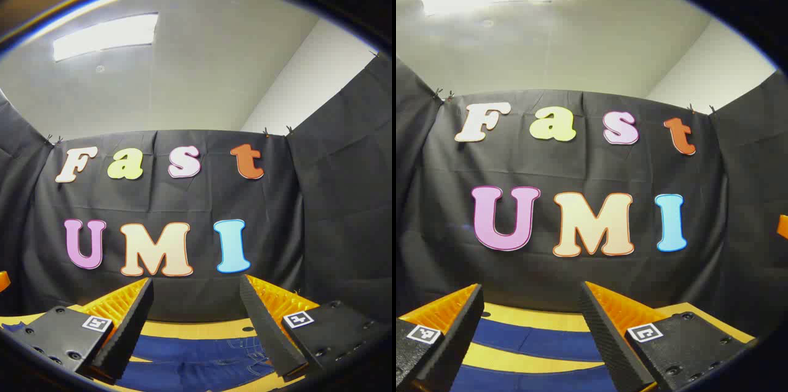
The jeans located at column 533, row 345 is at a depth of forty-three centimetres.
The z-distance from the camera to the spot at pixel column 539, row 94 is ninety-seven centimetres.
The spot at pixel column 416, row 117 lies at roughly sixty-eight centimetres from the camera.
From the camera, the spot at pixel column 427, row 137 is more distant than the spot at pixel column 630, row 318 by sixty-nine centimetres.
Going straight from the jeans located at column 533, row 345 to the spot at pixel column 539, row 94 covers one hundred thirty-three centimetres.
